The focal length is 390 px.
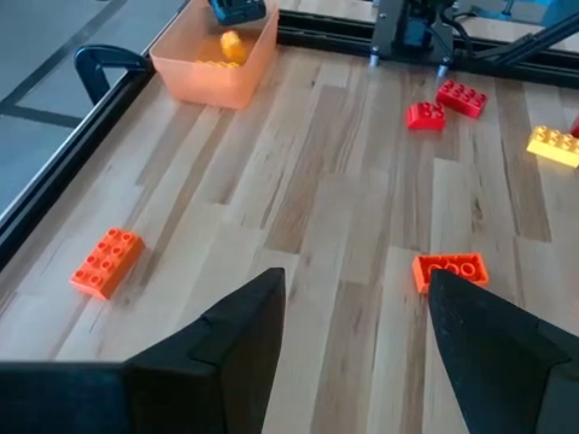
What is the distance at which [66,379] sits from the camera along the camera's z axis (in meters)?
0.037

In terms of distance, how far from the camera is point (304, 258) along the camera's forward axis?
396mm

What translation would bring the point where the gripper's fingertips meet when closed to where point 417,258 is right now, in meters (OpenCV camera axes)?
(0.103, 0.020, 0.257)

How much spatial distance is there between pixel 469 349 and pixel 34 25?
303.1 cm

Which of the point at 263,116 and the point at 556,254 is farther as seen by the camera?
the point at 263,116

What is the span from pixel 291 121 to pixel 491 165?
262 mm

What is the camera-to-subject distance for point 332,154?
481 mm

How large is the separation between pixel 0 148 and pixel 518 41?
202.4cm

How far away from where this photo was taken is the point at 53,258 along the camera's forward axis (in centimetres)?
40.6

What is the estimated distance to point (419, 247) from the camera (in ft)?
1.305

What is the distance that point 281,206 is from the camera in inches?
17.15

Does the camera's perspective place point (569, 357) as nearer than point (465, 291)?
Yes

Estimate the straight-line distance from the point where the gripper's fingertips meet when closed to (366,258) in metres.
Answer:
0.291

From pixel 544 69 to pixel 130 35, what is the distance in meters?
2.375

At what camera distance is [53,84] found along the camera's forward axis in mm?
2085

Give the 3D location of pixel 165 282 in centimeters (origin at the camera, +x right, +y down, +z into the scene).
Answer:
(-11.7, 6.3, 38.6)

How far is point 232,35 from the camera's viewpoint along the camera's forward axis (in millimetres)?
602

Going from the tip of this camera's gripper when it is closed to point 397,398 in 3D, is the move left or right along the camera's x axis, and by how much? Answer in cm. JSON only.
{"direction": "right", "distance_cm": 6.8}

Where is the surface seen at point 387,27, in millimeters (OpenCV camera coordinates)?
(154, -297, 599)

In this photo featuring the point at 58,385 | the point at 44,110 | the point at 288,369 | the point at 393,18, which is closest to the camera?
the point at 58,385

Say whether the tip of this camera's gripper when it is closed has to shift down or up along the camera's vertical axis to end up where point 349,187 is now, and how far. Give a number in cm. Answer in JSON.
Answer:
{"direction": "up", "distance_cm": 5.4}

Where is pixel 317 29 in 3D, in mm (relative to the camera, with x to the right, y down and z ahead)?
(48, -309, 642)

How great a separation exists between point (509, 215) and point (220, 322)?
0.432m

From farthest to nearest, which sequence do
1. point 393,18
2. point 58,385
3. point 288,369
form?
point 393,18 → point 288,369 → point 58,385

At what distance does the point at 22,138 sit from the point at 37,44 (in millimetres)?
805

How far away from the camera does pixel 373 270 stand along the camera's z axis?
0.385m

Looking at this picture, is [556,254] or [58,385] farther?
[556,254]
